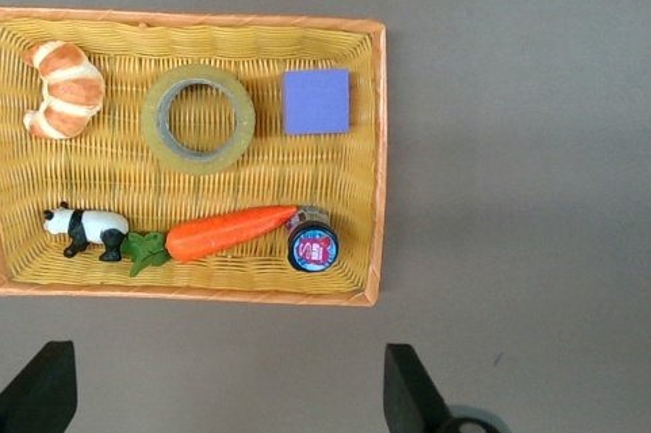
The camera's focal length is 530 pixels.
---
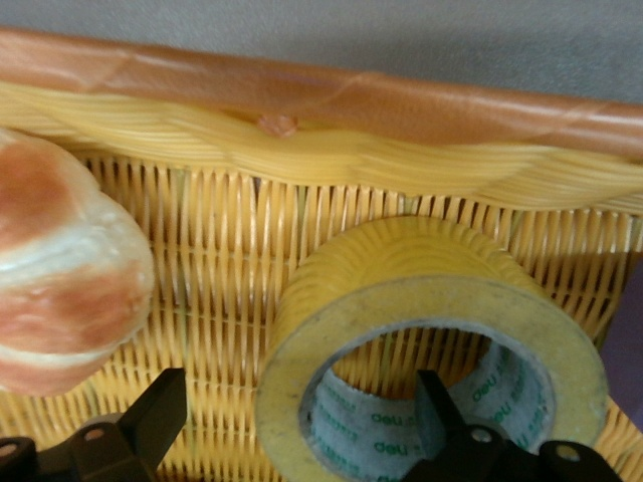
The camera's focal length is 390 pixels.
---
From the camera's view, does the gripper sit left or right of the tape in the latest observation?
Left.
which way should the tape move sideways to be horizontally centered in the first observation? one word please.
Right.
